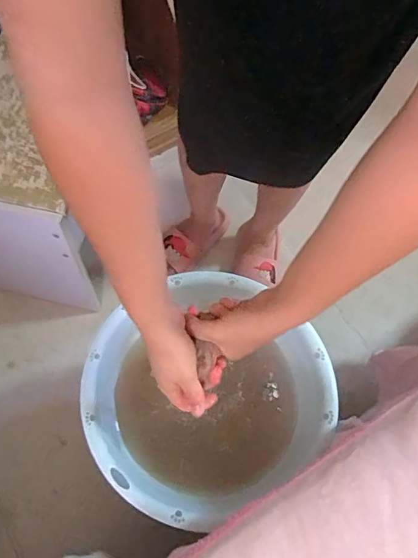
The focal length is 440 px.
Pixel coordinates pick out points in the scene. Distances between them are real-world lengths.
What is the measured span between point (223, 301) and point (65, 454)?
585 millimetres

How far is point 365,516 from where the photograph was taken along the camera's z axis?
38.5 cm

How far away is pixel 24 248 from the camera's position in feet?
2.334

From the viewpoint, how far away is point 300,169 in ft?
2.352

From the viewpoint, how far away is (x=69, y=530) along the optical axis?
80.1cm

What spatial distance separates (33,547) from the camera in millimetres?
770

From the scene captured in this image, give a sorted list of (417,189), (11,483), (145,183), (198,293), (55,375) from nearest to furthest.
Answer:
(417,189) < (145,183) < (198,293) < (11,483) < (55,375)

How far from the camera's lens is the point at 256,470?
1.852 feet

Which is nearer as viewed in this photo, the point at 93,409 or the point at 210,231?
the point at 93,409

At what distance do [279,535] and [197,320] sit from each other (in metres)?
0.213

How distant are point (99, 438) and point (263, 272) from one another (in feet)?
1.786

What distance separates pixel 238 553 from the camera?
38.0cm

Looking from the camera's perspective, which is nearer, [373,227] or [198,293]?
[373,227]

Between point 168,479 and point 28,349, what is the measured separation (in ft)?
1.622

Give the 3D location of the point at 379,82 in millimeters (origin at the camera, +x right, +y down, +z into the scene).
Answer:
(227, -263, 609)

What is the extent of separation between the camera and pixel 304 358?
58.6 centimetres

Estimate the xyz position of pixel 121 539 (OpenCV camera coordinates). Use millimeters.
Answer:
(-167, 495, 809)

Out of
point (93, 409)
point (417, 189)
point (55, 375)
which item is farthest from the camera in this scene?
point (55, 375)

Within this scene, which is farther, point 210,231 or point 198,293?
point 210,231

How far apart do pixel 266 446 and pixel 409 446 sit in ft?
0.659

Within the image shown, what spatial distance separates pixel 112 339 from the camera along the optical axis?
0.573 meters

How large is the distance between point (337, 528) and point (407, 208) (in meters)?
0.273

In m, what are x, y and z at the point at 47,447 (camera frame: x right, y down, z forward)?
(-0.328, 0.342, 0.856)
